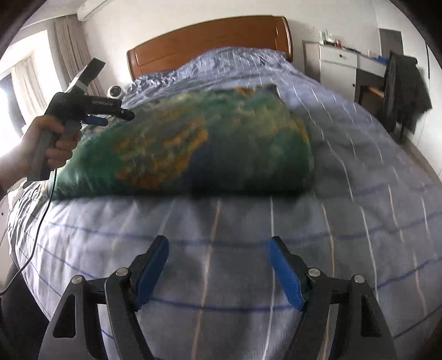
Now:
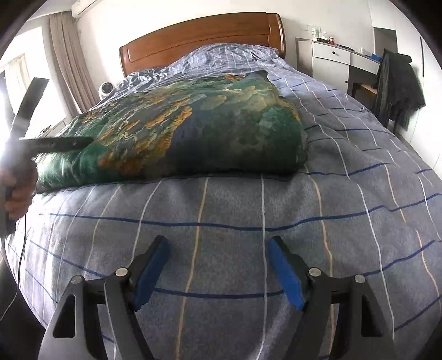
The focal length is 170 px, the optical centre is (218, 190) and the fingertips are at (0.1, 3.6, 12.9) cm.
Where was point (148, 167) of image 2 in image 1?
[164, 185]
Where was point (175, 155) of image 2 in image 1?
[191, 176]
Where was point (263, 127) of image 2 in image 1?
[274, 154]
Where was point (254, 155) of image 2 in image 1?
[264, 177]
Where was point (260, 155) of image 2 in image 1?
[270, 177]
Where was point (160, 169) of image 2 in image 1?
[175, 187]
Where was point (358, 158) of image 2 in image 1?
[363, 178]
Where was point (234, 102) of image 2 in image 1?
[247, 125]
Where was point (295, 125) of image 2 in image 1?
[303, 149]
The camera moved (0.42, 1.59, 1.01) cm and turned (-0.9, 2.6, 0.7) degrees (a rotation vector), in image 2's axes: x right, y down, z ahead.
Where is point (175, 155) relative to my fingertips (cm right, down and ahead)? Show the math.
Same point in image 1: (191, 176)
Lens distortion: small
Corrected for the turn = (191, 176) rotated by (0.9, -2.6, -0.7) degrees = (183, 174)
Parallax in y = 174 - 155 = 19 px
Pixels from centre = 174 - 190 = -16 px
Depth = (focal length * move down - pixels from centre * move ahead) / parallax = (170 * 1.59 - (-16) * 1.01) / 19 = (270.3 - (-16.16)) / 19 = 286.46 / 19 = 15.1 cm
Right of the camera: about -4.0 cm
Down from the camera: about -3.3 cm
From the fingertips = (right, down, depth) - fingertips = (-4.0, -3.3, 15.1) - (0.1, 3.6, 12.9) = (-4.1, -6.9, 2.2) cm
Is that point where the fingertips would close? no
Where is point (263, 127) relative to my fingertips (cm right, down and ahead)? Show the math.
Same point in image 1: (274, 154)
Lens distortion: too large to triangulate
Depth: about 12.7 cm
Right of the camera: about 3.7 cm
Down from the camera: about -5.1 cm
From the fingertips = (right, down, depth) - fingertips = (3.7, -5.1, 12.7) - (0.1, 3.6, 12.9) = (3.6, -8.7, -0.2) cm
Is that point where the fingertips would close? no
